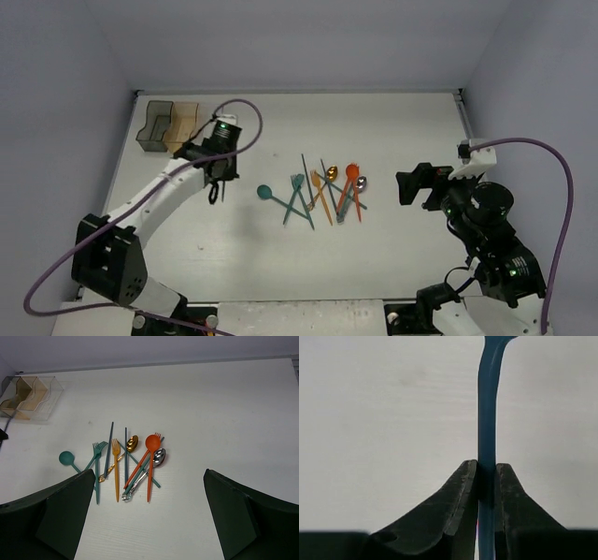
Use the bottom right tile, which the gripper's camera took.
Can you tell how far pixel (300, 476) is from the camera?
Looking through the camera, pixel (300, 476) is about 324 mm away.
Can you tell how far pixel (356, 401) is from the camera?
Looking through the camera, pixel (356, 401) is about 295 mm away.
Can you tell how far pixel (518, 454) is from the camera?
Looking through the camera, pixel (518, 454) is about 273 mm away.
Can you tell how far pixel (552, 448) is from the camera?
Looking through the camera, pixel (552, 448) is about 266 mm away.
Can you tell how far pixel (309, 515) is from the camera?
Looking through the camera, pixel (309, 515) is about 331 mm away.
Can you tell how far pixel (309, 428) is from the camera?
Looking through the camera, pixel (309, 428) is about 311 mm away.
